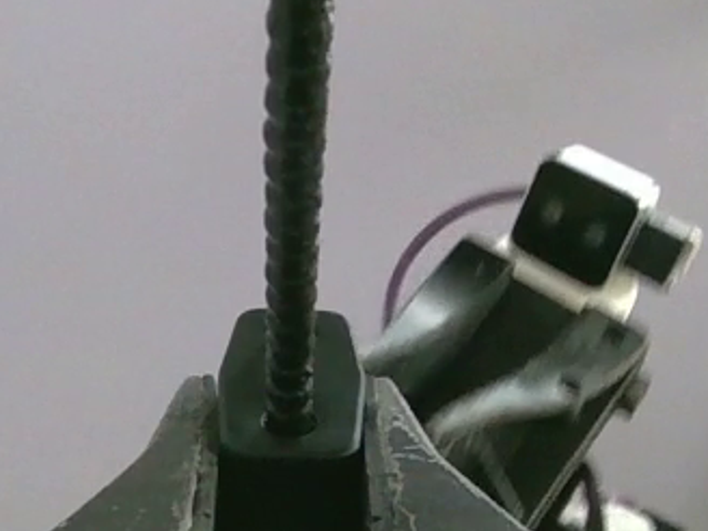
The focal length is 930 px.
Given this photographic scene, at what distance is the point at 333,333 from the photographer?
0.131 meters

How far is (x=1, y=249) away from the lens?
33.38 inches

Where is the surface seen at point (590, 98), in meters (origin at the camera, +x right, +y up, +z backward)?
(0.195, 0.139, -0.783)

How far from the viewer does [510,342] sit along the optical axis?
318 mm

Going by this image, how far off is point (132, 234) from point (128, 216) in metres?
0.016

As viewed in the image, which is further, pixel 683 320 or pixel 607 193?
pixel 683 320

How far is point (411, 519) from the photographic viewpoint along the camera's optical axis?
9.3cm

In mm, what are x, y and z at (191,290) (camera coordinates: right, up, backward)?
(-148, -23, -832)

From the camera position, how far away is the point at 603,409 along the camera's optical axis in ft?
0.973

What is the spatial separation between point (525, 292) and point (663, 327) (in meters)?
0.501

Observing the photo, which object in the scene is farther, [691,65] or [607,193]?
[691,65]

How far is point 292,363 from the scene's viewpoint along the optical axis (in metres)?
0.111

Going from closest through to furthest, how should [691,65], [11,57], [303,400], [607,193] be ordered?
[303,400]
[607,193]
[691,65]
[11,57]

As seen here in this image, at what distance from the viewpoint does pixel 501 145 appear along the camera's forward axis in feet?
2.599

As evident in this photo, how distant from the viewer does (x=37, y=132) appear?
83.9 cm

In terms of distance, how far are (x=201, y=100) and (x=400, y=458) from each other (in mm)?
747

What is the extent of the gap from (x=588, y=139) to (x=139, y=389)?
1.483ft
